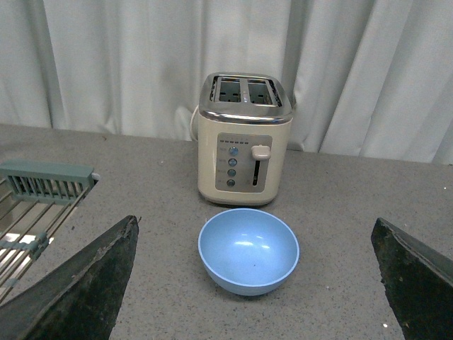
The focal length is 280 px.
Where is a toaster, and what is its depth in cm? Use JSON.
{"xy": [257, 113], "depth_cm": 42.4}
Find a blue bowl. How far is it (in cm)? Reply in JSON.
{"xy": [248, 247], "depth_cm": 43.7}
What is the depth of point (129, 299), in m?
0.36
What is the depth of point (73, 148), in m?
0.68
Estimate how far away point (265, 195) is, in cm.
49.9
